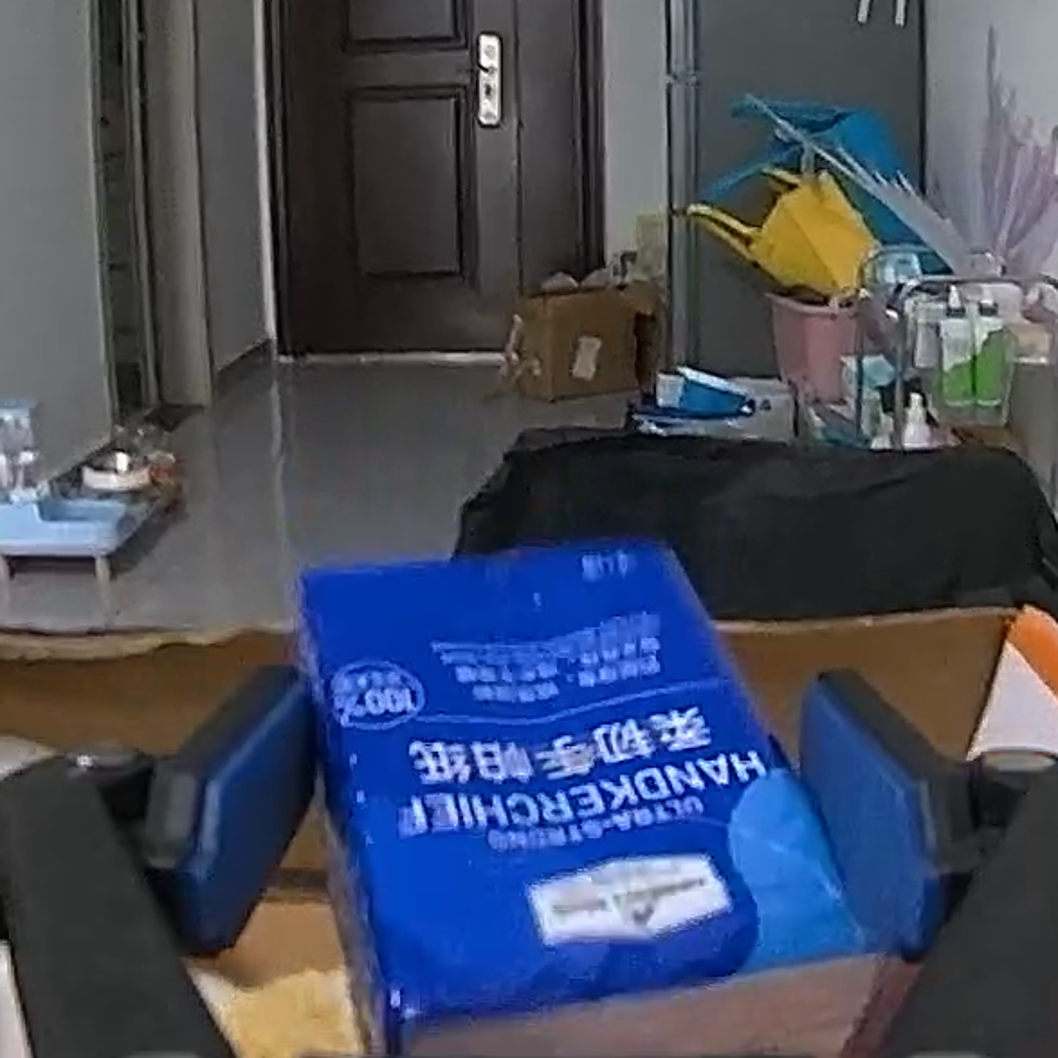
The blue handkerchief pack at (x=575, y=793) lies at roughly 12.9 cm from the camera.
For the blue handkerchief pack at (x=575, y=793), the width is 4.6 cm.
